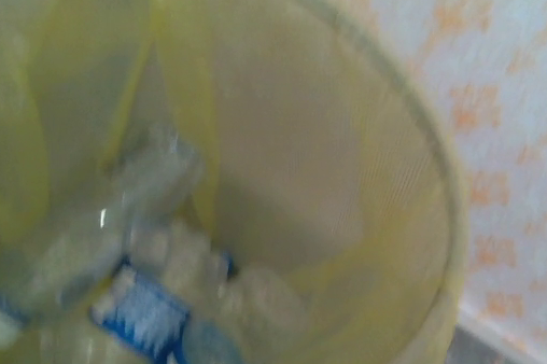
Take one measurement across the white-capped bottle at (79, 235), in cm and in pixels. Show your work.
Actual size ≈ 5.8 cm
Edge pixels: (56, 207), (110, 273)
Size in pixels = √((110 − 56)² + (273 − 207)²) = 85 px
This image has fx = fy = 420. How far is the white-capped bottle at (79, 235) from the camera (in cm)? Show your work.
Distance = focal length × actual size / size in pixels = 420 × 5.8 / 85 = 28.7 cm
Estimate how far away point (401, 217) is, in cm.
22.5
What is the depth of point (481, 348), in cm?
55.6
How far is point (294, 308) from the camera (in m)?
0.31
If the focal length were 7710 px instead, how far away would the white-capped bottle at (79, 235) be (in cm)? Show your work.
Distance = focal length × actual size / size in pixels = 7710 × 5.8 / 85 = 526.1 cm
